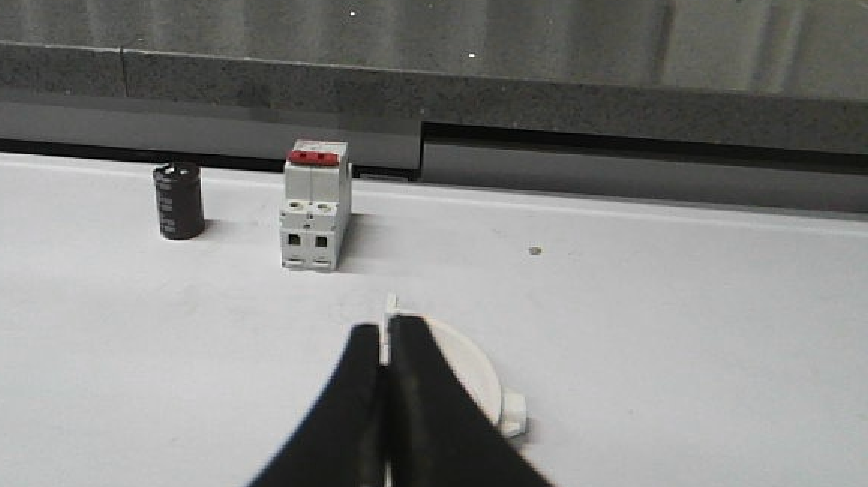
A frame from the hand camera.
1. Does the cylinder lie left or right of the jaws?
Left
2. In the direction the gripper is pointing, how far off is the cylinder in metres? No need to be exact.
Roughly 0.36 m
